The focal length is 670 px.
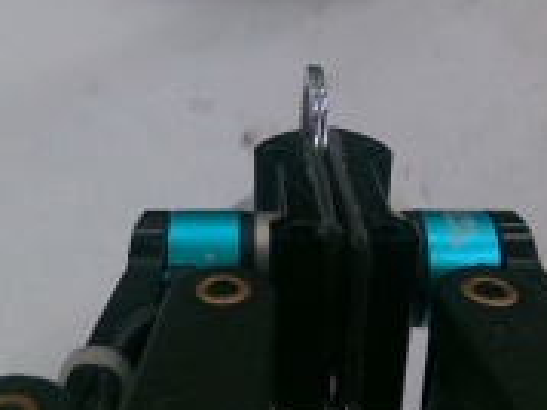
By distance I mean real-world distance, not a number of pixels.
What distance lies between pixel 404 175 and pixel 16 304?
0.122 meters

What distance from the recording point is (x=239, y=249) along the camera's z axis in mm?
90

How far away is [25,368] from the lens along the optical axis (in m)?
0.166

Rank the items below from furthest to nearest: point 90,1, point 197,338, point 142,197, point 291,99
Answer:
point 90,1 > point 291,99 > point 142,197 > point 197,338

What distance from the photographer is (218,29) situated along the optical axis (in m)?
0.250

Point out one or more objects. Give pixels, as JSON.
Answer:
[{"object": "thin metal ring", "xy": [313, 99]}]

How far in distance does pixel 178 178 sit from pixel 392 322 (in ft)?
0.424

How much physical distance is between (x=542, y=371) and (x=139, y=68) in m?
0.196

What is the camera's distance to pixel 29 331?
0.172m

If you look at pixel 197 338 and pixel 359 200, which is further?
pixel 359 200

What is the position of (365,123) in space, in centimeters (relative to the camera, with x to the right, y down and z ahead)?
(3.1, -2.8, 22.6)

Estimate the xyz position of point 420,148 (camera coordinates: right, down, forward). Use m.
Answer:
(0.048, -0.019, 0.221)

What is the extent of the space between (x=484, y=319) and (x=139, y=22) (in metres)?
0.207

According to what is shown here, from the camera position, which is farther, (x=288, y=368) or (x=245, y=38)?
(x=245, y=38)

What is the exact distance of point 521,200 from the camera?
212 millimetres

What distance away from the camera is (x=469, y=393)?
6.8 centimetres

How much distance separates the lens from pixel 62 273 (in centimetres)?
18.3

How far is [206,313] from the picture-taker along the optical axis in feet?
0.237
